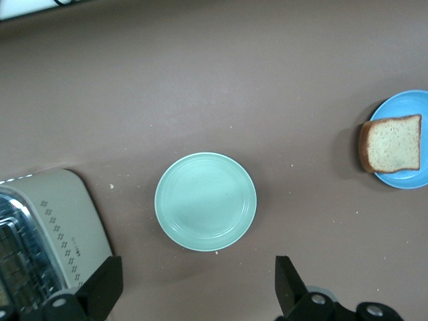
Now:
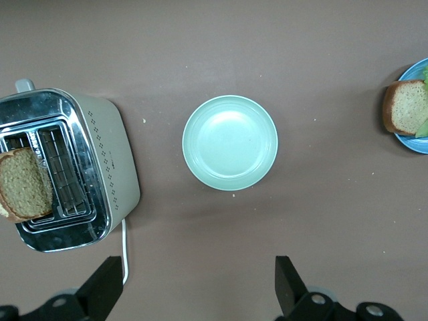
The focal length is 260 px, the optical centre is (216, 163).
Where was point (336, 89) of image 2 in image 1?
[309, 133]
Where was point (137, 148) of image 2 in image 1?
[107, 216]
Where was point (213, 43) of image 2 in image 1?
[177, 98]
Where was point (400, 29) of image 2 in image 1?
[365, 67]
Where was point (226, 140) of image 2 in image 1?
[202, 197]
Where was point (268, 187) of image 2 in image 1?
[252, 239]
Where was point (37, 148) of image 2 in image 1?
out of view
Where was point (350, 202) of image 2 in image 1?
[338, 244]
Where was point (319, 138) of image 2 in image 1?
[298, 183]
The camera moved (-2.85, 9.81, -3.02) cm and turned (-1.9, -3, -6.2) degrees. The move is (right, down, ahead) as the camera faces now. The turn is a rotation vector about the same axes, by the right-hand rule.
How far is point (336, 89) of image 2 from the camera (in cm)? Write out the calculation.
In image 1: (309, 133)
Lens distortion: small
Without the rotation = (309, 133) rotated by (1.9, 3, 6.2) degrees = (328, 135)
Shift in y = 135 − 89 = 46 px
Pixels from centre = 135 − 163 = -28 px
Depth = (focal length × move down − pixels from centre × move ahead) ÷ shift = (260 × 9.81 − (-28) × (-3.02)) ÷ 46 = (2550.6 − 84.56) ÷ 46 = 2466.04 ÷ 46 = 53.6 cm
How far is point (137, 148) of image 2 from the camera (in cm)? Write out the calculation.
In image 1: (107, 216)
Lens distortion: small
Without the rotation = (107, 216) rotated by (1.9, 3, 6.2) degrees = (119, 195)
Shift in y = 195 − 148 = 47 px
Pixels from centre = 195 − 163 = 32 px
Depth = (focal length × move down − pixels from centre × move ahead) ÷ shift = (260 × 9.81 − 32 × (-3.02)) ÷ 47 = (2550.6 − (-96.64)) ÷ 47 = 2647.24 ÷ 47 = 56.3 cm
